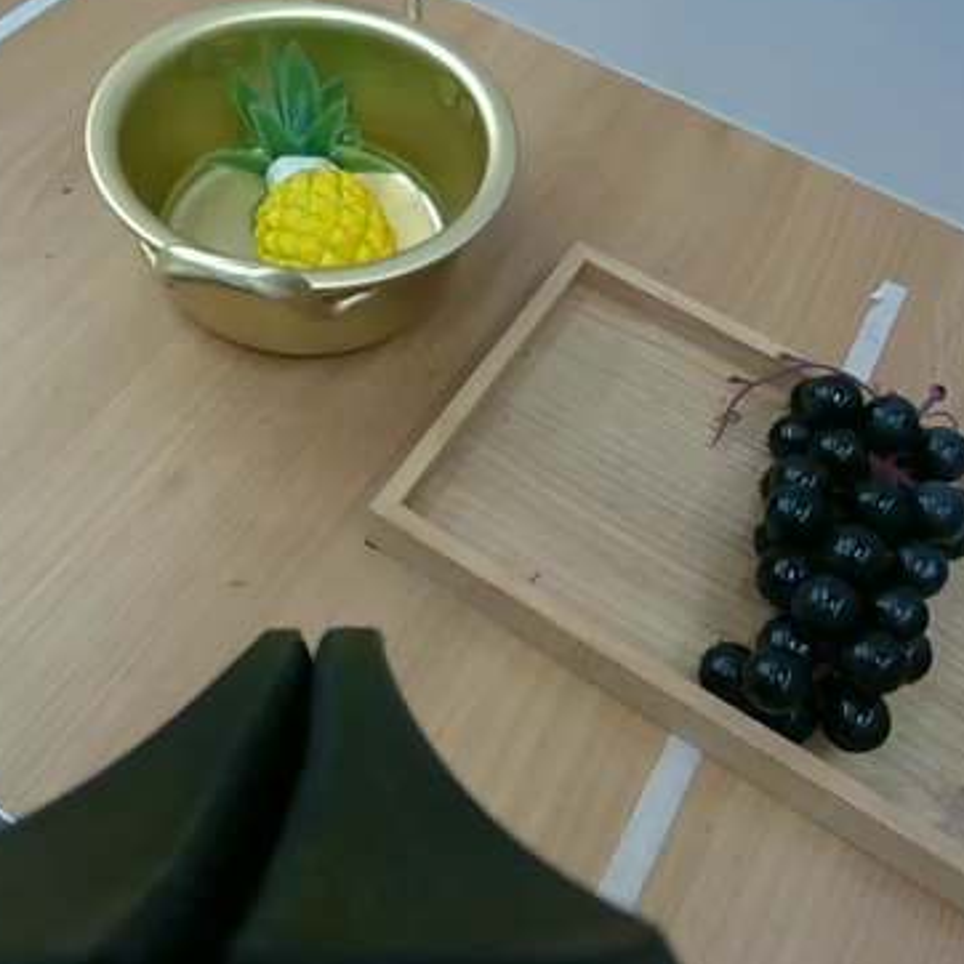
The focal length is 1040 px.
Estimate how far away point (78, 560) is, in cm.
36.4
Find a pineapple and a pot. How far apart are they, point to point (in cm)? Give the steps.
Pineapple: pixel (318, 214), depth ≈ 39.4 cm
Pot: pixel (424, 105), depth ≈ 45.3 cm
Offset across the image ≈ 7.1 cm
Depth offset = 45.3 − 39.4 = 5.9 cm
Straight-line distance = √(offset across the image² + depth offset²) = √(7.1² + 5.9²) = 9.2 cm
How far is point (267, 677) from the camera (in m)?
0.100
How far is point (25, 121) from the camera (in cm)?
48.7
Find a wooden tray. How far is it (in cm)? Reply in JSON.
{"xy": [568, 499], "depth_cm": 38.8}
